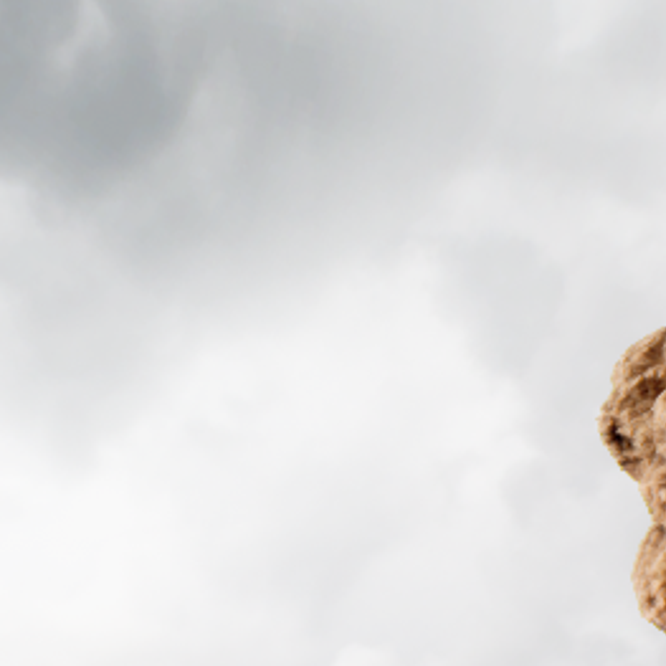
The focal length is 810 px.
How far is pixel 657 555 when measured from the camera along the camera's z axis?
25375 millimetres

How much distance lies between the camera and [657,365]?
34898 mm

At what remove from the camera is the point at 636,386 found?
3488cm

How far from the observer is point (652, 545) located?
26285 millimetres

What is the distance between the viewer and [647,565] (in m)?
25.9
